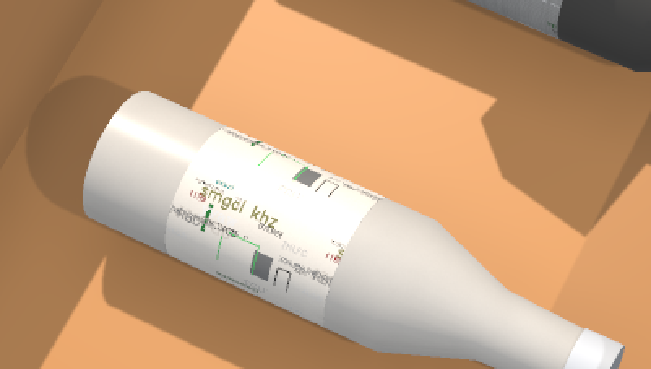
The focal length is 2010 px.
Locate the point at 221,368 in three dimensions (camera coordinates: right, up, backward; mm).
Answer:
(-44, -78, -864)

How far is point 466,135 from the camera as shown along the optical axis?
891 millimetres

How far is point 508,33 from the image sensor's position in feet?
2.978

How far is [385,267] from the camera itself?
0.809 meters

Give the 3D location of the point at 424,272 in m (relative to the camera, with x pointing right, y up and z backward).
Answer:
(0.040, -0.035, -0.810)

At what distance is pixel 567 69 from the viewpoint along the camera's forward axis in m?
0.898

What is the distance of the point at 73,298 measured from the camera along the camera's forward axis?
0.884m

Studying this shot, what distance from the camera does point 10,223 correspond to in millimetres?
900

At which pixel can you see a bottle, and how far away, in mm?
(327, 249), 816 mm

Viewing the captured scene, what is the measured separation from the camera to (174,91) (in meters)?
0.915

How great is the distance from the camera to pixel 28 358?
0.876 meters
